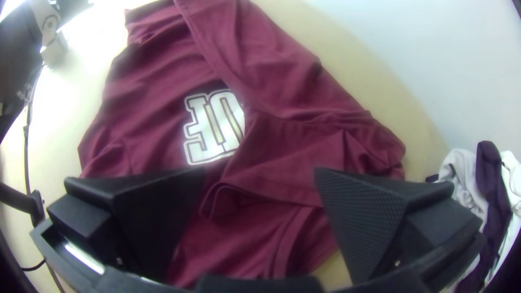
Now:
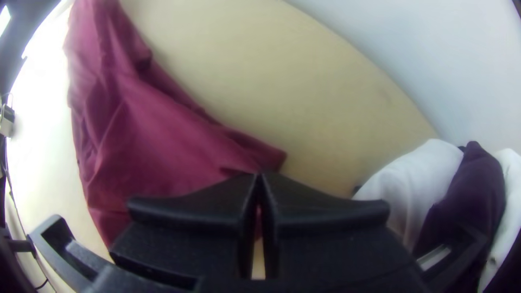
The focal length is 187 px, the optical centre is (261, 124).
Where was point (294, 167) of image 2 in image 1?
[403, 159]
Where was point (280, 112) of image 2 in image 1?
[394, 128]
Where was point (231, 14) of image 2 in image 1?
[356, 58]
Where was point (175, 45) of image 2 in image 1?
[329, 64]
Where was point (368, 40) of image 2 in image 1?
[417, 99]
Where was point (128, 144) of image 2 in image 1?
[319, 119]
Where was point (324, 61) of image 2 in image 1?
[406, 105]
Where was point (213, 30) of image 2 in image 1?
[350, 65]
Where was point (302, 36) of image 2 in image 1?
[394, 87]
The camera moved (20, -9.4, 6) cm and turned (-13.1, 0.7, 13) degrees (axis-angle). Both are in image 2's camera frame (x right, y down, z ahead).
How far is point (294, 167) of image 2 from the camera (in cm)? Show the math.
Same point in image 1: (403, 159)
Lens distortion: too large to triangulate
Depth by eye ≈ 18.2 cm
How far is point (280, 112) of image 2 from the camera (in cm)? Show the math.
Same point in image 1: (394, 128)
Lens distortion: too large to triangulate
Depth by eye ≈ 20.0 cm
